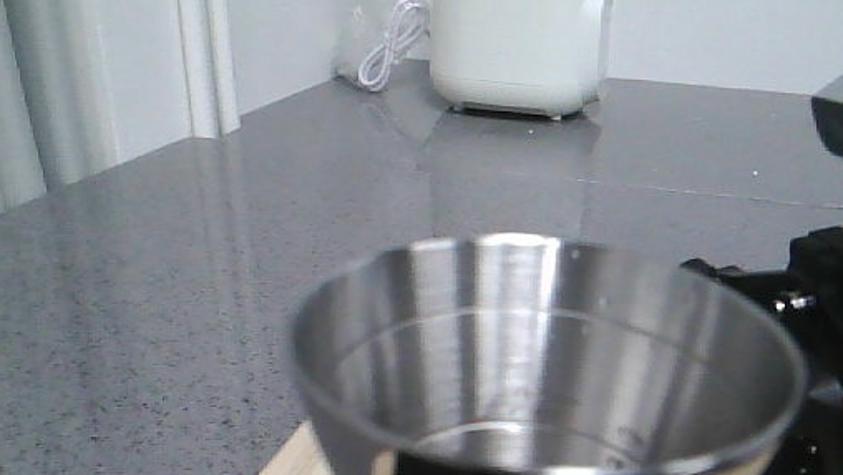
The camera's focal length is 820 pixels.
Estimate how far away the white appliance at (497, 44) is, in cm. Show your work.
Actual size ≈ 20.6 cm
Edges: (432, 44), (608, 44)
Size in the image = 608 - 432 = 176 px
Depth = focal length · actual size / size in the image = 820 · 20.6 / 176 = 96.0 cm
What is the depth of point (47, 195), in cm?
62.6
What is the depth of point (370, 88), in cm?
105.3
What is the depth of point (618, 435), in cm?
11.7
